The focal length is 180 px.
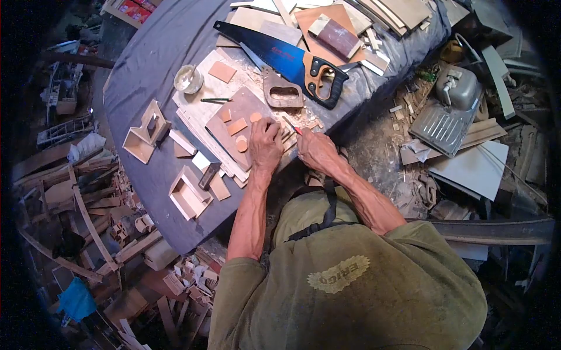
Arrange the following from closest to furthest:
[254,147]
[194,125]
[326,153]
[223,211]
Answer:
1. [326,153]
2. [254,147]
3. [194,125]
4. [223,211]

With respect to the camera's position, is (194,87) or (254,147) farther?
(194,87)

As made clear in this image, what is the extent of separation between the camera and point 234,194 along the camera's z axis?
0.544m

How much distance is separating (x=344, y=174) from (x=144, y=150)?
0.761 m

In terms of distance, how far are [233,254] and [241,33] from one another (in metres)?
0.620

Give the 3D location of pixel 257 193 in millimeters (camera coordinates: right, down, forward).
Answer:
(-62, 42, 382)

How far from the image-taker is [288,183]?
1.331 m

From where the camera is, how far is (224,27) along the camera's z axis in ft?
1.418

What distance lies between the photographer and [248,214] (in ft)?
1.192

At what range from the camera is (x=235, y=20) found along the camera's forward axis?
41.1 cm

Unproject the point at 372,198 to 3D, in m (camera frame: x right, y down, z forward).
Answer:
(0.163, 0.047, 0.311)

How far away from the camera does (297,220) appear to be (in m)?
0.431

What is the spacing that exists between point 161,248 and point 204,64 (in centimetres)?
179.4

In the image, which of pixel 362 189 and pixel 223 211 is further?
pixel 223 211

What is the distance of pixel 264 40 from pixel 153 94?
506mm

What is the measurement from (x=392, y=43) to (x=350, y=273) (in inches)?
26.47

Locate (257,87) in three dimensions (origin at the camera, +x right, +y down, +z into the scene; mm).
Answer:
(-85, -250, 471)

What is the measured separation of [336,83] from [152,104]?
654 mm

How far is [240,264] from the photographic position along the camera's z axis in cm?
29.3

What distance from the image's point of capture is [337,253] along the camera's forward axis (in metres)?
0.255

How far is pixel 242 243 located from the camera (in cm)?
33.8

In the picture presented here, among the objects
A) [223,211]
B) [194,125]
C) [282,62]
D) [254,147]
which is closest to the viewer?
[254,147]
